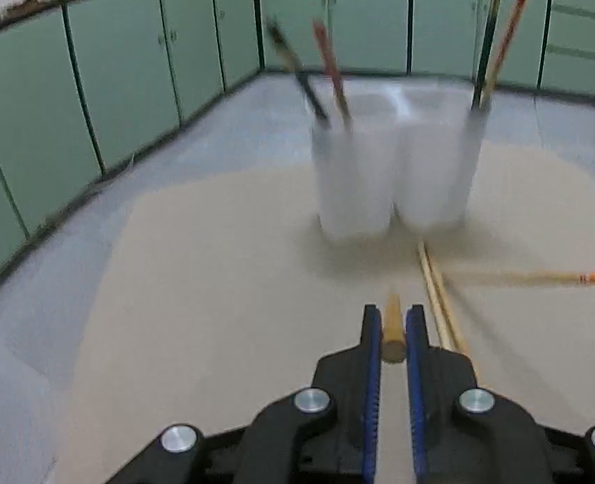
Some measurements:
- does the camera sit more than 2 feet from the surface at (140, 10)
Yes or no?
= Yes
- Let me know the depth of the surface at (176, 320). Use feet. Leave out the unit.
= 1.1
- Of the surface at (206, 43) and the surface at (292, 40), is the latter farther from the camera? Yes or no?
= Yes
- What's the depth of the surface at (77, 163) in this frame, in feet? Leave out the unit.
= 4.8
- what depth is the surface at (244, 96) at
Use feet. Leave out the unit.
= 7.4
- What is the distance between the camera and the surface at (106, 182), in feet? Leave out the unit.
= 5.4
